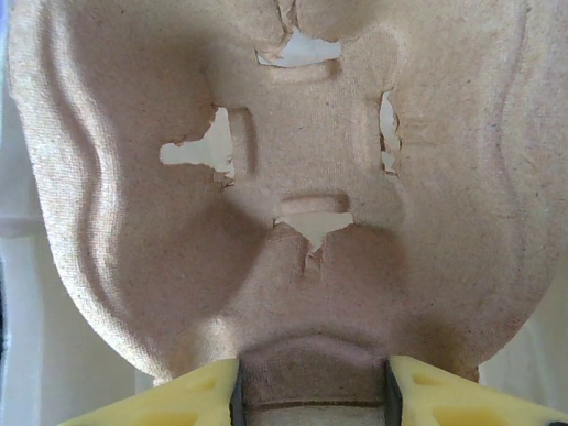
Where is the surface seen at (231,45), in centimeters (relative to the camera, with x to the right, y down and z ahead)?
(-1.2, -4.0, 10.2)

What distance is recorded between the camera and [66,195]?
0.278 feet

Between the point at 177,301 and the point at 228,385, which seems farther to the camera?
the point at 177,301

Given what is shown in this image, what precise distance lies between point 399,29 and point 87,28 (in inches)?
2.49

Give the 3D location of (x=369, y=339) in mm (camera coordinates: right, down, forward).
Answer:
(18, 27, 89)

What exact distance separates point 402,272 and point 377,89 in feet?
0.147

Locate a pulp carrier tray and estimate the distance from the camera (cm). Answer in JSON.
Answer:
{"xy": [304, 167], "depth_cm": 11.1}

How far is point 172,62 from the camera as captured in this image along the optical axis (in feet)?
0.322

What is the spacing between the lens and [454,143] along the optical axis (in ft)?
0.292

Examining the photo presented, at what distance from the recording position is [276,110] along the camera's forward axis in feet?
0.354

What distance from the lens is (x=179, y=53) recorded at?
98 mm

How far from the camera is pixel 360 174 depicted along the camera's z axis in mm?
109

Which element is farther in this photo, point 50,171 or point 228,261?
point 228,261

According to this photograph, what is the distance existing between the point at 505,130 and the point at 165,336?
0.270ft

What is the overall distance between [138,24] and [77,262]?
0.163 ft

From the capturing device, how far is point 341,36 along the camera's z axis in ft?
0.322

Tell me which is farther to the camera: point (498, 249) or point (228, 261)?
point (228, 261)

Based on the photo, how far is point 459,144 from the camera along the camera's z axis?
8.7cm
